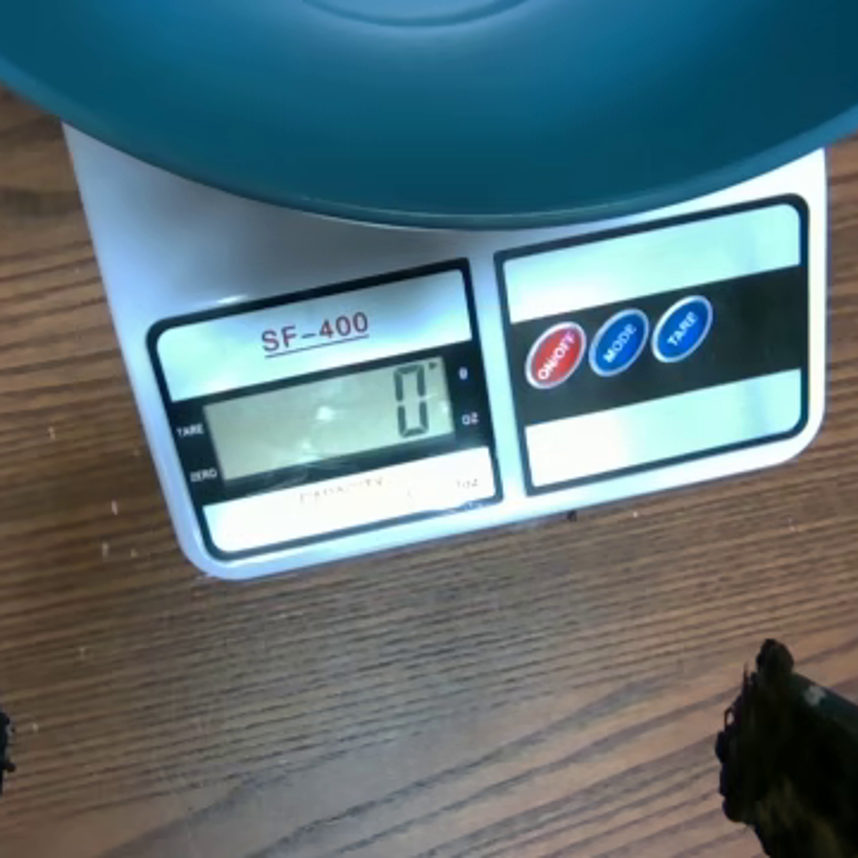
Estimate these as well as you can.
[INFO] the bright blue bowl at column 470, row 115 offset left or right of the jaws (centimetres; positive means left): -1.5
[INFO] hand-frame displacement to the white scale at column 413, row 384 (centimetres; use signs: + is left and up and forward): (-0.8, 0.7, 8.4)
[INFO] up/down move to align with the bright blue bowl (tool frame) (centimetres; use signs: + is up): 6.3
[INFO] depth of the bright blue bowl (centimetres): 12.2
